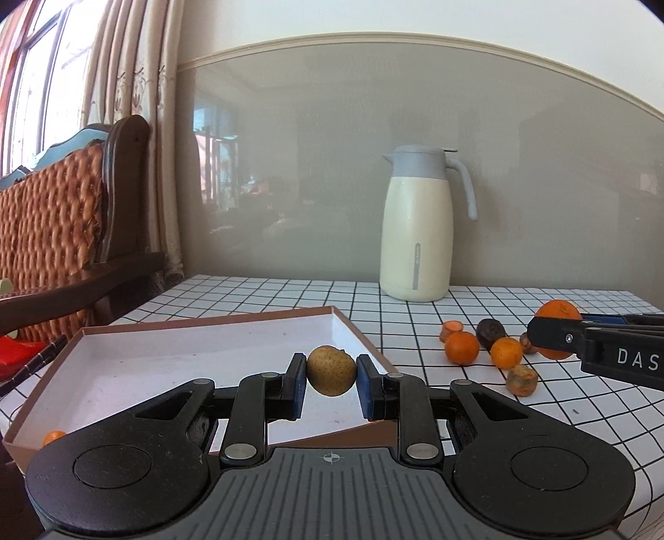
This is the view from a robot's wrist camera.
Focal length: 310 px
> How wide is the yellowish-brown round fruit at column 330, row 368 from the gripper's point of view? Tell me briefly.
Somewhere near 2.5 cm.
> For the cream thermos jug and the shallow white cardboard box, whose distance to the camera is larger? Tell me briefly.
That's the cream thermos jug.
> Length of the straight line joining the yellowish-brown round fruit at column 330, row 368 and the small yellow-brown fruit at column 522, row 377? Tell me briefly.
Roughly 23.1 cm in a straight line.
